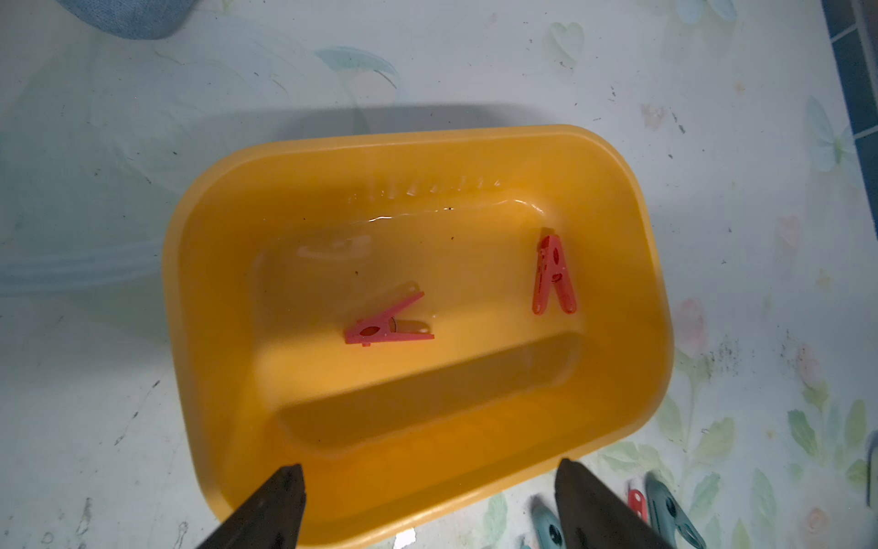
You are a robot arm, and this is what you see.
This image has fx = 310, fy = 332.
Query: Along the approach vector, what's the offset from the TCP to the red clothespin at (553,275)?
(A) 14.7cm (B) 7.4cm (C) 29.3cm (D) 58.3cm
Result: A
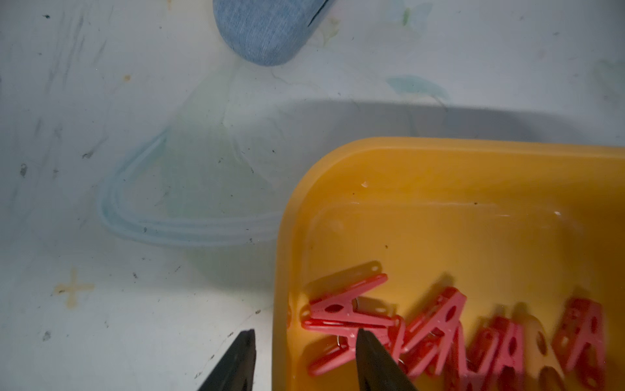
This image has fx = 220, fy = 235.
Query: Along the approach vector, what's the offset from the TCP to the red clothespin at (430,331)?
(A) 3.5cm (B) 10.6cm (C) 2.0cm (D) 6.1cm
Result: A
